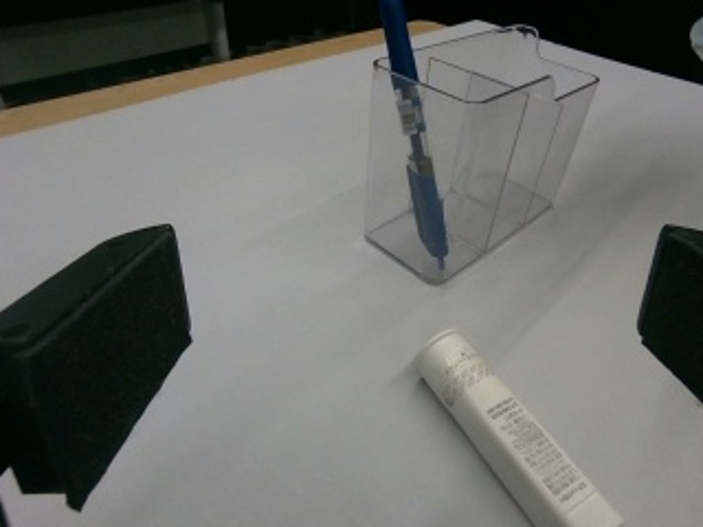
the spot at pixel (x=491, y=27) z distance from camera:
64.6 centimeters
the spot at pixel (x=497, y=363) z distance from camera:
21.9 centimeters
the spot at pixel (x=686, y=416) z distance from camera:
19.9 centimeters
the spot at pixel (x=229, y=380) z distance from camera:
20.9 centimeters
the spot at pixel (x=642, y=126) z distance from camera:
42.0 centimeters
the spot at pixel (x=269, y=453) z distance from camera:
18.5 centimeters
